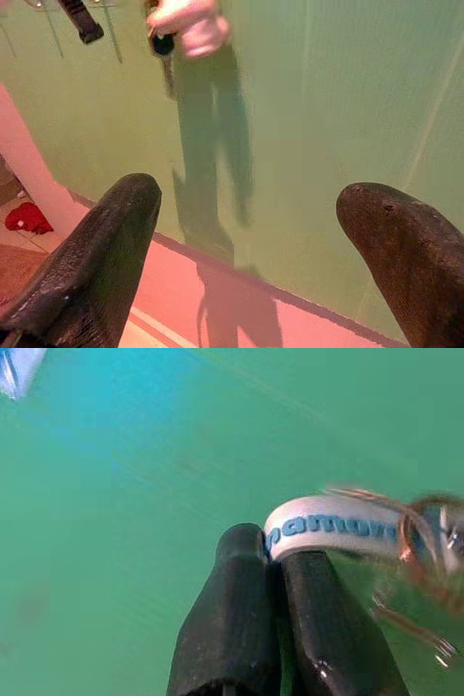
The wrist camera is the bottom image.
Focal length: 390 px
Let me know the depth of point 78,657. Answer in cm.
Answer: about 14.0 cm
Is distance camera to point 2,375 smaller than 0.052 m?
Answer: nope
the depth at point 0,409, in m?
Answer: about 0.126 m
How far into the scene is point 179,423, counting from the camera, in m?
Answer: about 0.123 m
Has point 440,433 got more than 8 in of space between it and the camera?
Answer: nope
